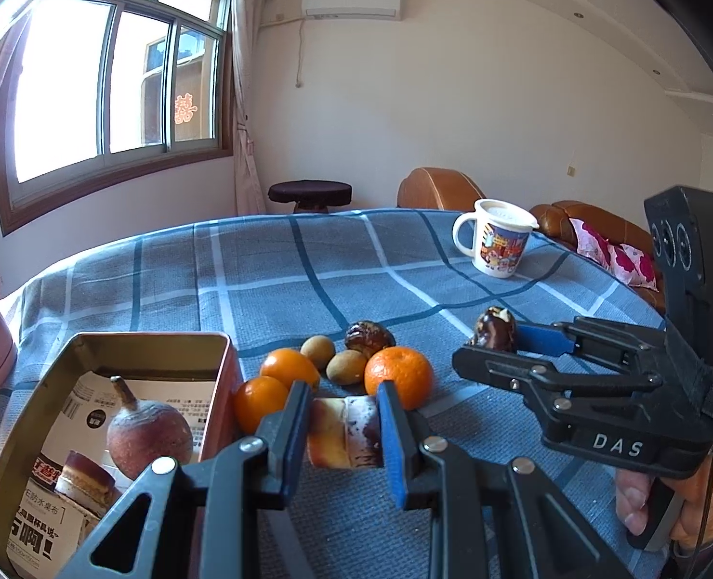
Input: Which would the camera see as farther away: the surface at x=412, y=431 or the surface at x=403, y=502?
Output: the surface at x=412, y=431
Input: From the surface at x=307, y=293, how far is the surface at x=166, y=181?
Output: approx. 153.9 cm
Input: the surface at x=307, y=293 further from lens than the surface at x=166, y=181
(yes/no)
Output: no
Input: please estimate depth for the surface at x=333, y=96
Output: approx. 202.6 cm
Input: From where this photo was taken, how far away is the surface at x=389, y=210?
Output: approx. 44.5 cm
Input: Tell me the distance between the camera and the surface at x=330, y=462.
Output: approx. 10.3 cm
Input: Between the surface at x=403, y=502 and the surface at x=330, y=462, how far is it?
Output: approx. 4.8 cm
